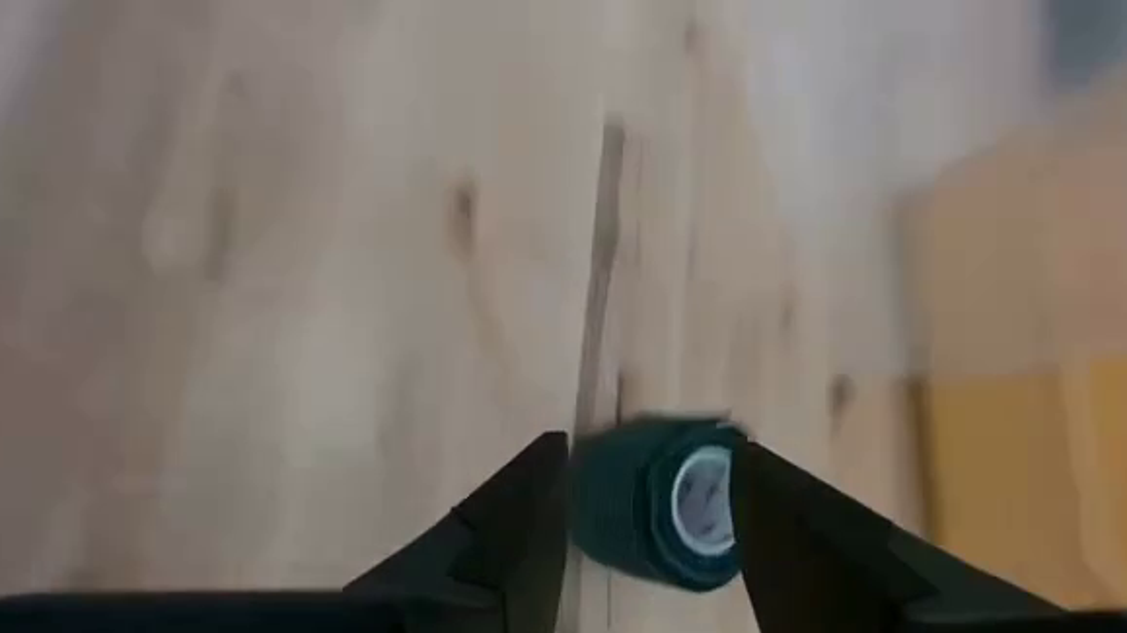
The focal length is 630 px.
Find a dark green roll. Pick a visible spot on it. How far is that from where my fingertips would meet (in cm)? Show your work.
Where the fingertips would meet: pixel (657, 461), depth ≈ 10.9 cm
Dark green roll: pixel (651, 468), depth ≈ 18.0 cm
Ahead = object depth − fingertip depth = 18.0 − 10.9 = 7.1 cm
Right of the fingertips ≈ 0.5 cm
Down from the fingertips ≈ 1.4 cm
Distance = √(ahead² + right² + down²) = √(7.1² + 0.5² + 1.4²) = 7.3 cm
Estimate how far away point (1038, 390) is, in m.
0.259
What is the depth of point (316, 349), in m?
0.188
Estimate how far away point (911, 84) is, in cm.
36.8
